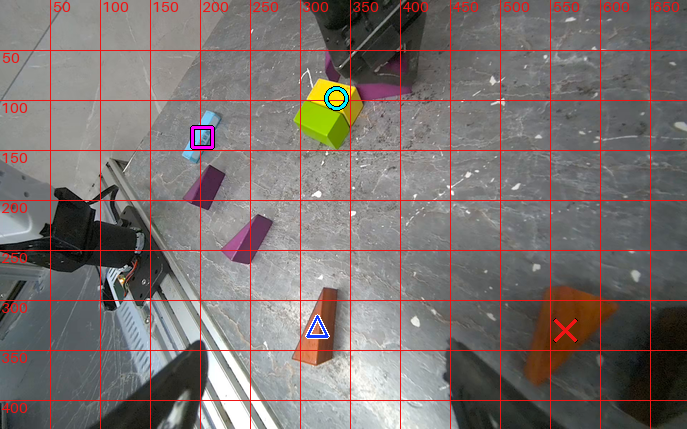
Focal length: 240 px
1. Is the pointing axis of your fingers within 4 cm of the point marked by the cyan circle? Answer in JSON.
{"answer": false}
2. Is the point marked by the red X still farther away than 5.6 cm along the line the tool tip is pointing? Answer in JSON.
{"answer": false}
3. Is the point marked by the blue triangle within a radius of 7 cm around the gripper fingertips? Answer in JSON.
{"answer": false}
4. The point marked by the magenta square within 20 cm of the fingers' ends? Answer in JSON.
{"answer": false}
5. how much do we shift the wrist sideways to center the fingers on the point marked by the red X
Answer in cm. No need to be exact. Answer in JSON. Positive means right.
{"right_cm": 14}
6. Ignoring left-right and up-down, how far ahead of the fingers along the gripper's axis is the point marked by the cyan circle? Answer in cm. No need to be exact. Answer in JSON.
{"answer_cm": 24}
